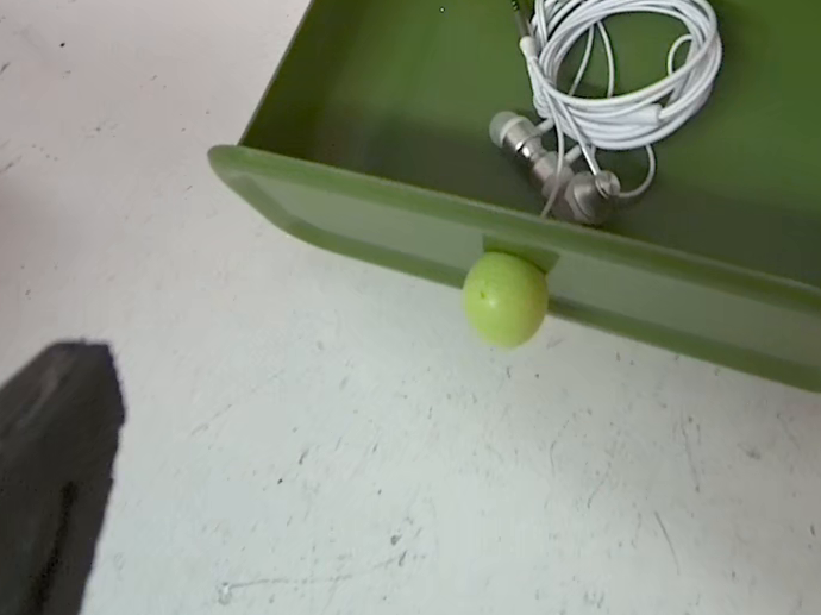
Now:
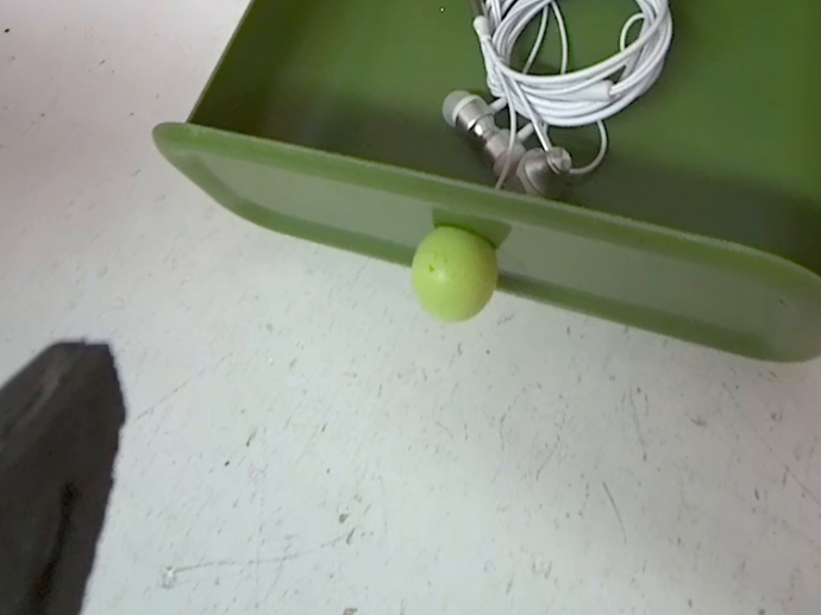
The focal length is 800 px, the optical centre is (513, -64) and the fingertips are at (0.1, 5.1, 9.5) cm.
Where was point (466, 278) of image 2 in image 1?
[517, 305]
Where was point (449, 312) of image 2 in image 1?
[500, 338]
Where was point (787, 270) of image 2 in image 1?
out of view
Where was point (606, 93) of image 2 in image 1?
[654, 117]
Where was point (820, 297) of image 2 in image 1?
out of view
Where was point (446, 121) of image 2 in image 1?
[493, 142]
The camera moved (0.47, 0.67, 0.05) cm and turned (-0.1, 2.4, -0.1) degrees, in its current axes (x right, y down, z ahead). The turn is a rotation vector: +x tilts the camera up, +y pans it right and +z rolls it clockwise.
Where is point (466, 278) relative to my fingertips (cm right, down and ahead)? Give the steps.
In image 1: (517, 305)
Lens distortion: small, but non-square pixels can throw off triangulation
Depth ≈ 22.5 cm
Right of the camera ≈ -1.3 cm
Down from the camera ≈ 9.0 cm
From the fingertips = (right, down, depth) − fingertips = (-1.3, 9.0, 22.5) − (0.1, 5.1, 9.5) = (-1.4, 3.9, 13.0) cm
Between the fingers? no
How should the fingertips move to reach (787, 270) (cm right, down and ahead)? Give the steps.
In image 1: out of view, so can't triangulate
Depth ≈ 19.0 cm
Right of the camera ≈ 6.5 cm
Down from the camera ≈ 7.4 cm
From the fingertips = (right, down, depth) − fingertips = (6.5, 7.4, 19.0) − (0.1, 5.1, 9.5) = (6.4, 2.3, 9.5) cm
Between the fingers? no
